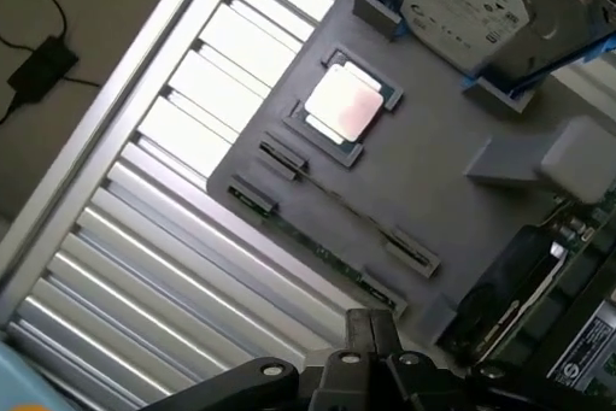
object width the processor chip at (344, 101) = 4.2 cm.
